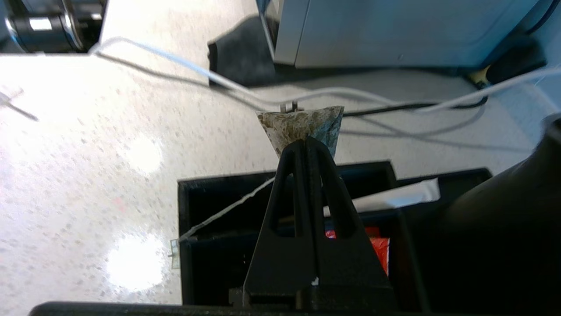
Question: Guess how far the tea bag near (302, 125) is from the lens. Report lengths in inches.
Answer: 5.2in

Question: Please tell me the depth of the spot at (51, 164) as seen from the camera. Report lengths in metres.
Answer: 0.282m

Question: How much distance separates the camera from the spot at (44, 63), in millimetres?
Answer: 348mm

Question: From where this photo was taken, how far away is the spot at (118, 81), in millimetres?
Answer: 351mm

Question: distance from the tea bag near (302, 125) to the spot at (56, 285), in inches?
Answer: 9.7in

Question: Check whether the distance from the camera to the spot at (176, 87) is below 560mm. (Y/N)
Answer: Y

